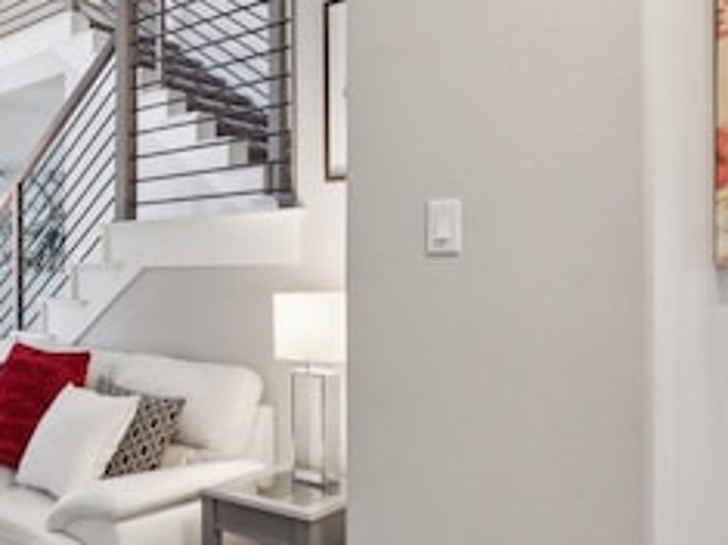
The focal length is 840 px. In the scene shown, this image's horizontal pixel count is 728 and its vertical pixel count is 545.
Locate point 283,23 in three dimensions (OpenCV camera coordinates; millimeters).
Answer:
(-383, -1099, 3755)

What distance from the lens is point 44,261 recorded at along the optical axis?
18.2ft

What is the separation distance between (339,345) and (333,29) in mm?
1325

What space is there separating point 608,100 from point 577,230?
25cm

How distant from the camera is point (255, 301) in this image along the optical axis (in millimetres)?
3333

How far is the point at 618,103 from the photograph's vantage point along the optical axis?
174 centimetres

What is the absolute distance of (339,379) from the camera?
292 centimetres

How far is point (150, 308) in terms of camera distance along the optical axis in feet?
12.0

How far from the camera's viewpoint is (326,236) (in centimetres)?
320

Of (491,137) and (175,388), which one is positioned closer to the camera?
(491,137)

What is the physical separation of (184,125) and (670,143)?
9.04 feet

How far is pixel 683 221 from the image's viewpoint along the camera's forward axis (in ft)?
6.27

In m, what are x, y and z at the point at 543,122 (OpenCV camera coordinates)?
(0.33, -0.30, 1.81)

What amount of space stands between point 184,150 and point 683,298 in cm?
268

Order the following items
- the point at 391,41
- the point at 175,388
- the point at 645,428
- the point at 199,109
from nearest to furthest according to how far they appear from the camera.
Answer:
the point at 645,428 < the point at 391,41 < the point at 175,388 < the point at 199,109

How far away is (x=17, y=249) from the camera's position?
15.0 feet

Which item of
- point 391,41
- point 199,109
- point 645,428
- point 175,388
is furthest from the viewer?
point 199,109

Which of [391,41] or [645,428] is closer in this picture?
[645,428]

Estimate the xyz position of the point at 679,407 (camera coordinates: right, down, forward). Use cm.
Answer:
(60, 27, 188)

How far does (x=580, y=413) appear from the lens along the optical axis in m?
1.76

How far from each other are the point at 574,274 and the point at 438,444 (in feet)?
1.54

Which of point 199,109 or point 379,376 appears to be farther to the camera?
point 199,109

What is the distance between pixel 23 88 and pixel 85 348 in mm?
3354
